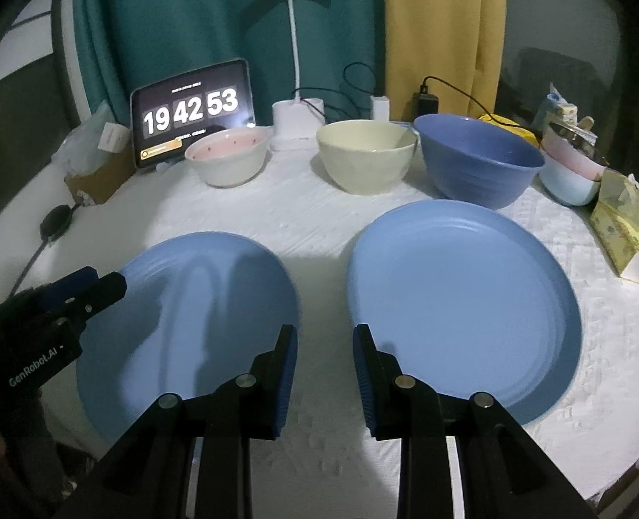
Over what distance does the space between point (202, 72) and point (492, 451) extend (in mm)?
584

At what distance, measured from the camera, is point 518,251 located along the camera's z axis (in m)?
0.19

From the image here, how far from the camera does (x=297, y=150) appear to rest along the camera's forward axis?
1.332ft

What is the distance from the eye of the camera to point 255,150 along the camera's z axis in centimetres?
29.6

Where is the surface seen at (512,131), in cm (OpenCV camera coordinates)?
(33.4, -22.5, 32.1)

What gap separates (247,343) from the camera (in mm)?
166

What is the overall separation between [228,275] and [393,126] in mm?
271

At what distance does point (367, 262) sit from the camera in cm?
18.4

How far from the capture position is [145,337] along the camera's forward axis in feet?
0.55

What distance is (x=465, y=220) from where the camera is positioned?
213mm

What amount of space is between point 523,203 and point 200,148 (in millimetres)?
469

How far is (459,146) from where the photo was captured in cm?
29.7

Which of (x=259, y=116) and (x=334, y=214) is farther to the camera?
(x=259, y=116)

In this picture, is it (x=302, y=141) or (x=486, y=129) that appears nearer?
(x=486, y=129)

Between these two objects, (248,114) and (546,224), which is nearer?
(546,224)

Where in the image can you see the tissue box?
(626,248)

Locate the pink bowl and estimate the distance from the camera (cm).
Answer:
(226, 159), 27.9 cm

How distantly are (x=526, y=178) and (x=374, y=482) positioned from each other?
281mm

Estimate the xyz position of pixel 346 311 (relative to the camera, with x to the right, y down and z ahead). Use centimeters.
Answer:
(2.0, 3.8, 19.0)
